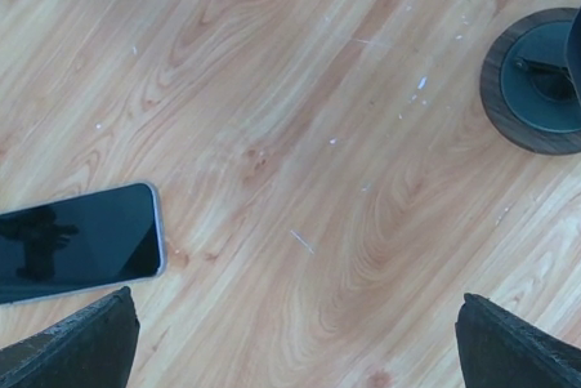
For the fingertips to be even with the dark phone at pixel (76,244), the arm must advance 174 millimetres.
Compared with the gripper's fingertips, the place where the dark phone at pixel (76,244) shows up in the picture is higher.
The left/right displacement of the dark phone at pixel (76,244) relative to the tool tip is 166 millimetres left.
